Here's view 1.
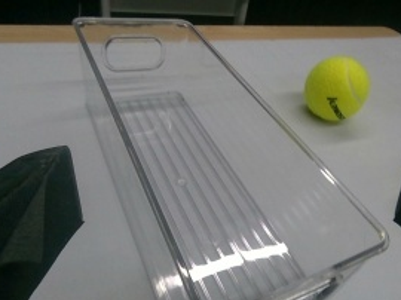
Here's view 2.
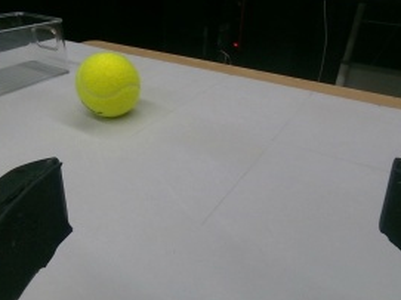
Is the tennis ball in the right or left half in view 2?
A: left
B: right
A: left
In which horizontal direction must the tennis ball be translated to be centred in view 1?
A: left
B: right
A: left
